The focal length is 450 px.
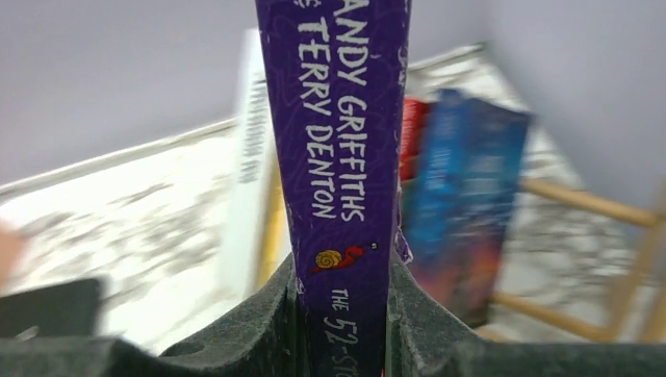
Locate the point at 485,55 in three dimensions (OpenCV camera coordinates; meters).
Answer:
(0.262, -0.227, 0.763)

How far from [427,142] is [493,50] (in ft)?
1.69

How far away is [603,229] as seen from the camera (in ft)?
1.67

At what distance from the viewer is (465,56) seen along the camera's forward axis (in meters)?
0.75

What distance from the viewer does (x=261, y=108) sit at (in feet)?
1.20

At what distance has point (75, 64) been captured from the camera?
0.64 metres

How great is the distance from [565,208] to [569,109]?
14.3 cm

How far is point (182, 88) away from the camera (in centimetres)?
70.2

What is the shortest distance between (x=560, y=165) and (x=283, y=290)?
0.57 m

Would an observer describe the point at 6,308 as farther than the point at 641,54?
Yes

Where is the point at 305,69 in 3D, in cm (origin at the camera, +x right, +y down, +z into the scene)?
(-0.4, -1.9, 7.2)

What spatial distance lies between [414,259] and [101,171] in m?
0.58

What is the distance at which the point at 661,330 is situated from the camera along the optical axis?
263mm

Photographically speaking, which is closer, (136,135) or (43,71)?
(43,71)

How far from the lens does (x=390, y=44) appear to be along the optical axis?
0.07 m

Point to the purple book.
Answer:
(336, 107)

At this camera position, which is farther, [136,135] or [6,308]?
[136,135]

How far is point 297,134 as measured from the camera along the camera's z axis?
79 mm
